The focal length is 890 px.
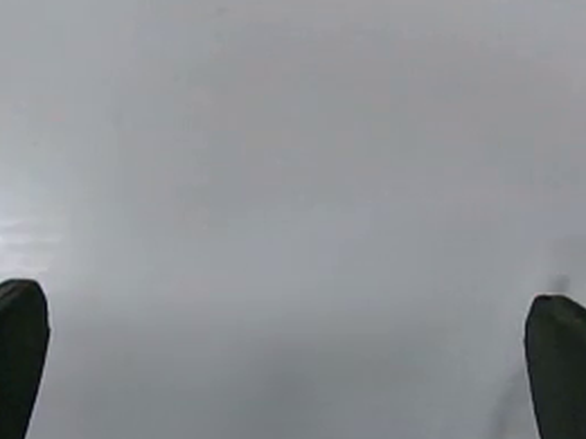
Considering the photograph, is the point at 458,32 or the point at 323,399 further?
the point at 458,32

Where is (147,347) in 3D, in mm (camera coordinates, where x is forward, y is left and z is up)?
(318, 52, -46)

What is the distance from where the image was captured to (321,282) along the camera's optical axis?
0.339 meters

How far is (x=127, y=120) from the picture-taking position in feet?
1.062

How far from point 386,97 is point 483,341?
105 mm

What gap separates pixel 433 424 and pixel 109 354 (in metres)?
0.128

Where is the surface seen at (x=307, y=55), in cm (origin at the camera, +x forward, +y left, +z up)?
(34.7, -0.6, 6.5)

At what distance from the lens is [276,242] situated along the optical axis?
1.100 ft

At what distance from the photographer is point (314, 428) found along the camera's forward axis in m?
0.332

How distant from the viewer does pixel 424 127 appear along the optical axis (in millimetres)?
358

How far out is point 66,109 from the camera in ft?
1.044

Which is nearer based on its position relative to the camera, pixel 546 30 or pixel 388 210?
pixel 388 210

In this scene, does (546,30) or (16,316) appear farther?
(546,30)

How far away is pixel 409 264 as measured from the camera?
350 mm

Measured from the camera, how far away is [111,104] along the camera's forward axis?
0.323 meters

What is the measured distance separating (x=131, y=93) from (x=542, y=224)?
6.93 inches

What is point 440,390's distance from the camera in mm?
348

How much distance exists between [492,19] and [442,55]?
30mm

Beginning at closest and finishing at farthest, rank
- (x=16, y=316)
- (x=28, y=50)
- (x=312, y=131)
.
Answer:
(x=16, y=316), (x=28, y=50), (x=312, y=131)

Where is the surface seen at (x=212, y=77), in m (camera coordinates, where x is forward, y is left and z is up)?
(0.335, 0.030, 0.054)

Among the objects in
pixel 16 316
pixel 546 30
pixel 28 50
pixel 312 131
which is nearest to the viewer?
pixel 16 316

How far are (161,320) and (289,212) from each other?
0.207 ft
